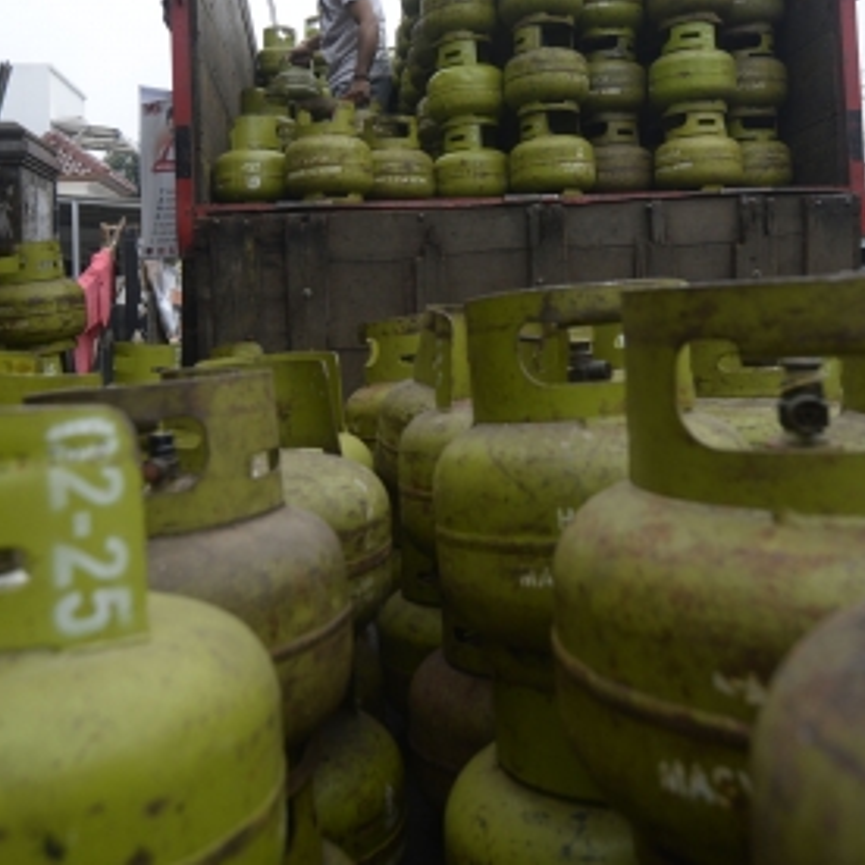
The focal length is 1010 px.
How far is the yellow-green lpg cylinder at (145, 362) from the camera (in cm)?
360.0
